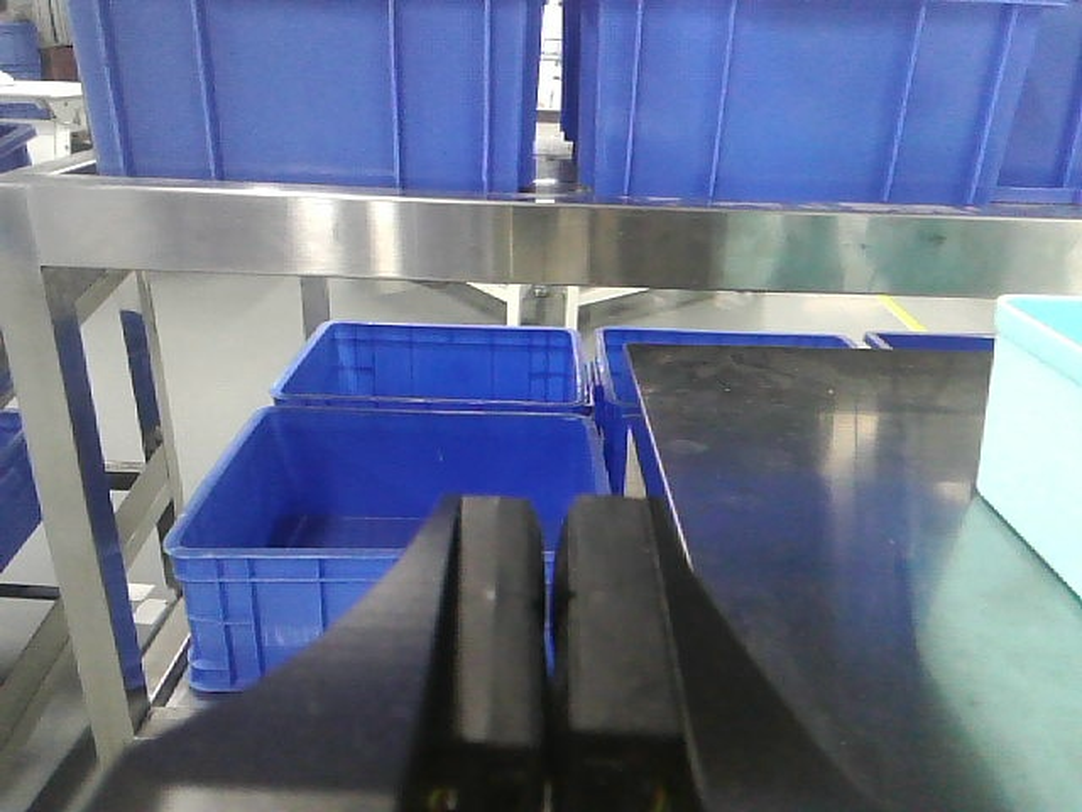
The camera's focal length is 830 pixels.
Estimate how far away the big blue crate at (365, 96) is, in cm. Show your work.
Physical size ≈ 32.7 cm
Edges: (87, 96), (535, 96)
Size in pixels = 535 - 87 = 448 px
Depth = focal length · physical size / size in pixels = 830 · 32.7 / 448 = 60.6 cm
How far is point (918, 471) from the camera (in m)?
0.455
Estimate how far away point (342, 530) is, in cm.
106.1
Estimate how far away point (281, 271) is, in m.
0.606
